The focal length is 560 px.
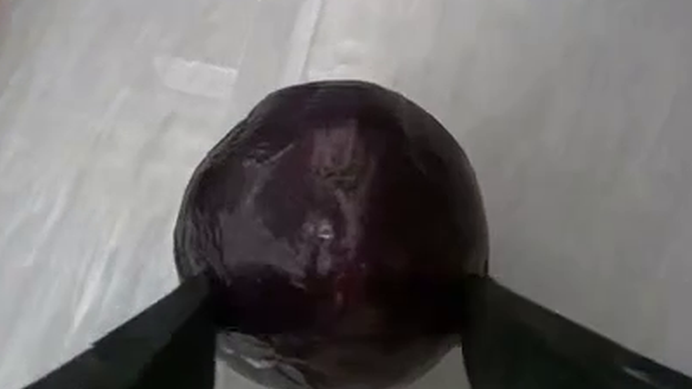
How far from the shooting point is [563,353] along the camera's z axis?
0.247ft

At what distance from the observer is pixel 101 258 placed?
0.477 ft

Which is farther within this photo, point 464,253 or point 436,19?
point 436,19

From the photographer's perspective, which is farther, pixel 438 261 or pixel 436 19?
pixel 436 19

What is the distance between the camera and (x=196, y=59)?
0.159m

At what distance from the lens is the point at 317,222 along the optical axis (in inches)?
3.81

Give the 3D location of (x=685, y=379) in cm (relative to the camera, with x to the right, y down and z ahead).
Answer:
(4.0, 2.2, 7.0)

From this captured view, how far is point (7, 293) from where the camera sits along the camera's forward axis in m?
0.142

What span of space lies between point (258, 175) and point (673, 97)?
123 millimetres

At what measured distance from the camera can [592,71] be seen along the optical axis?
16.3cm

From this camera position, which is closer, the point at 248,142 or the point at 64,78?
the point at 248,142

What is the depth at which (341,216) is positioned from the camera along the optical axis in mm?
97

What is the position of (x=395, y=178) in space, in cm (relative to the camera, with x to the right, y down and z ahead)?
(0.8, -0.3, 10.0)

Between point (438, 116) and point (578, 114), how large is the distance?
38 mm

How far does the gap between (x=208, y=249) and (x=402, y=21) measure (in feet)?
0.311

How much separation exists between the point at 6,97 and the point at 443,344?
0.139m

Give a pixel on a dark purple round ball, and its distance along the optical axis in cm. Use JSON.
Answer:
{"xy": [331, 237], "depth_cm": 9.6}

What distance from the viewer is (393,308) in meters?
0.098
